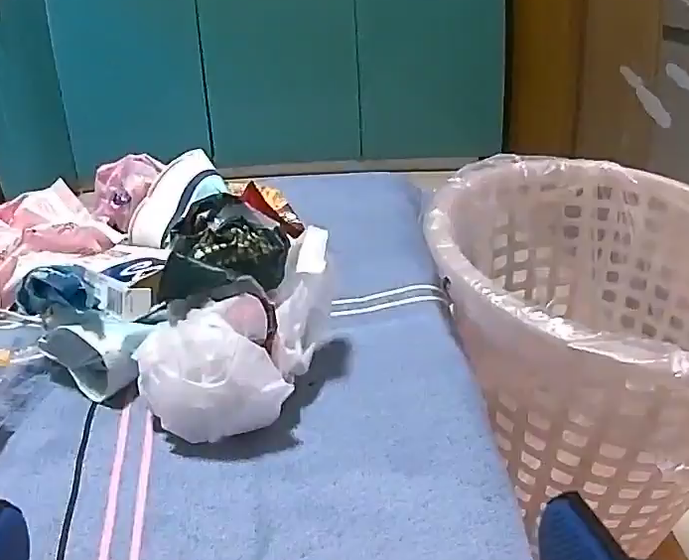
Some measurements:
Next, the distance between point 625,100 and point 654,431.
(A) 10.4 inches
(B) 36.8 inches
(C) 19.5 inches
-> (B) 36.8 inches
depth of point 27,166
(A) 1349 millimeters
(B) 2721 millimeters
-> (A) 1349 millimeters
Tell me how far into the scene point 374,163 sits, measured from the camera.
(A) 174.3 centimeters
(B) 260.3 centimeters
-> (A) 174.3 centimeters
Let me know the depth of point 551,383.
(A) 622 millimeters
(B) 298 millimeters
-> (B) 298 millimeters
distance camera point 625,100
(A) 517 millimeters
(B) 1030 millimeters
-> (B) 1030 millimeters
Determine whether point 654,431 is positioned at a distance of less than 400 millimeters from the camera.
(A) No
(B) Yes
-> (B) Yes
